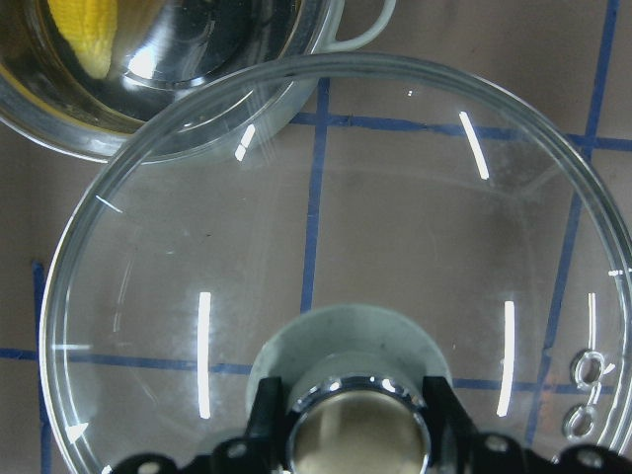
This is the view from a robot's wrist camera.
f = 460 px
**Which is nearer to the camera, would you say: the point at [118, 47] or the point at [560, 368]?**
The point at [118, 47]

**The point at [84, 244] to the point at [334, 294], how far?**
~26.4 centimetres

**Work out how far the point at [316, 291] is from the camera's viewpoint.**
~42.4 centimetres

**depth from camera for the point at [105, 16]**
~33.8 centimetres

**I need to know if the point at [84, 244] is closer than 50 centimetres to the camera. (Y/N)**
Y

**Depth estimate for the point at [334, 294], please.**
~42.4 centimetres

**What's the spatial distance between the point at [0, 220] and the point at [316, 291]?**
~29.0 centimetres

